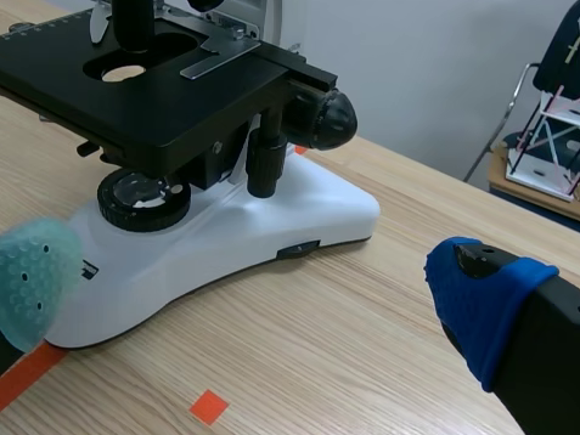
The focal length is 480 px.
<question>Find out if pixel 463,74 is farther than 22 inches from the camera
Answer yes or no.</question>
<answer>yes</answer>
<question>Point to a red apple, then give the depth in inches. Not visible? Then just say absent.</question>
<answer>absent</answer>
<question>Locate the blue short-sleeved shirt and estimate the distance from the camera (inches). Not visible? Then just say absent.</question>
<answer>absent</answer>
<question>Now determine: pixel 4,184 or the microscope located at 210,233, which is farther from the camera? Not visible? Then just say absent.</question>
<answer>pixel 4,184</answer>
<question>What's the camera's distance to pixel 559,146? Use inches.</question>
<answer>46.0 inches</answer>
